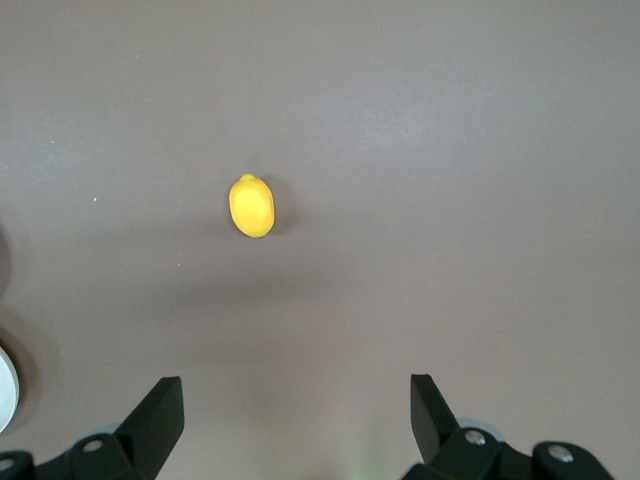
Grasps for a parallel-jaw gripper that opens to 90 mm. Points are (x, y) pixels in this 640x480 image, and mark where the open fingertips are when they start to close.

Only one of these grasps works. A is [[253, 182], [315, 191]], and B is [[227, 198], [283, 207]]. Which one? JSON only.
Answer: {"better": "B", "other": "finger_hits_object"}

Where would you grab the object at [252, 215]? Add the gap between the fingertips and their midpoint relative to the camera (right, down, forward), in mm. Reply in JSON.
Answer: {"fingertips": [[227, 205], [282, 205]], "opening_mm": 80, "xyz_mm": [-98, -52, 562]}

